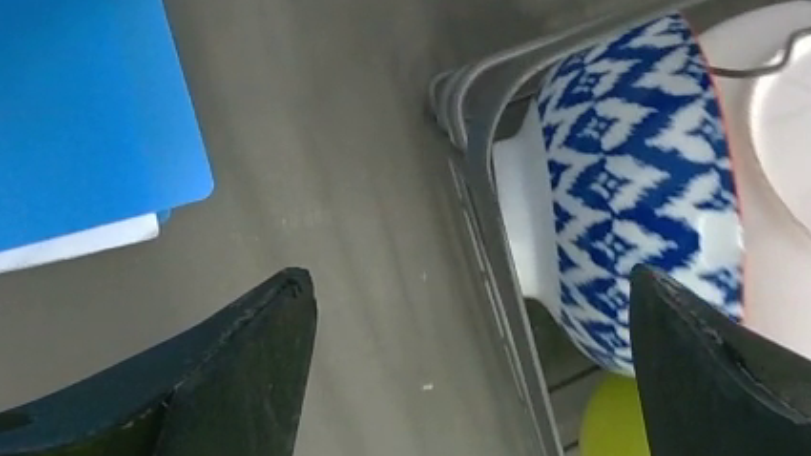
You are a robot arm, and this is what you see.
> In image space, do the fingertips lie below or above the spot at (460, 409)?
above
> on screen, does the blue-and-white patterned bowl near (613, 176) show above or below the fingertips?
above
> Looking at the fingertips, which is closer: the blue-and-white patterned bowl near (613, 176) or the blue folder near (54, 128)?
blue-and-white patterned bowl
